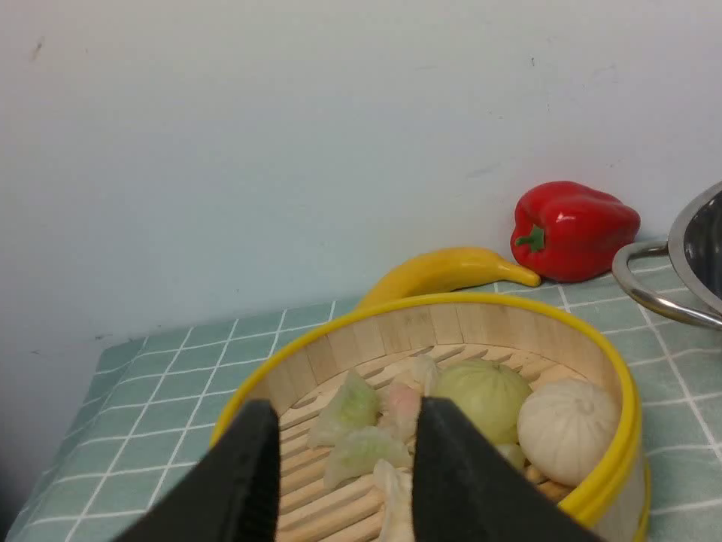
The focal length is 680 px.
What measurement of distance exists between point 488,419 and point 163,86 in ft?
1.200

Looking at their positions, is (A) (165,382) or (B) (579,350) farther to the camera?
(A) (165,382)

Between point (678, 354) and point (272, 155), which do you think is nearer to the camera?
point (678, 354)

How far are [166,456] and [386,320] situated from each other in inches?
7.09

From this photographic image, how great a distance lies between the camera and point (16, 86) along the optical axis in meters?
0.549

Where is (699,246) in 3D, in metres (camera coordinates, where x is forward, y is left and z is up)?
(0.422, -0.204, 0.015)

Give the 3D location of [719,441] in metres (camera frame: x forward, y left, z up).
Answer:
(0.341, -0.176, -0.084)

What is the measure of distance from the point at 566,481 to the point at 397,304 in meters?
0.177

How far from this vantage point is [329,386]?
0.454 m

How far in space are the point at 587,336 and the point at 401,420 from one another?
113 mm

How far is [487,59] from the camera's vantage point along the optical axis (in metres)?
0.507

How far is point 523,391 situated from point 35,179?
0.456 meters

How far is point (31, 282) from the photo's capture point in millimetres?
642

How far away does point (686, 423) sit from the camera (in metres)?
0.357

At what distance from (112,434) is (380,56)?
1.150 feet

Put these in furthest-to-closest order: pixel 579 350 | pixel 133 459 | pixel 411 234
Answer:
pixel 411 234
pixel 133 459
pixel 579 350

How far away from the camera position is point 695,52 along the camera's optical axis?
0.497m

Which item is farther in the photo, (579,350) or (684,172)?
(684,172)

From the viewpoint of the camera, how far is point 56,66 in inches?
21.16

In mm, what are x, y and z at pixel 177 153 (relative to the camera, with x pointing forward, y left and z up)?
(565, 153, 99)

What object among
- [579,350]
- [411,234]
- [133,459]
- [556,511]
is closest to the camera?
[556,511]

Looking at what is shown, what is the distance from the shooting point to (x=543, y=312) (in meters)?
0.407

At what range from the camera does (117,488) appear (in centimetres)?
44.7
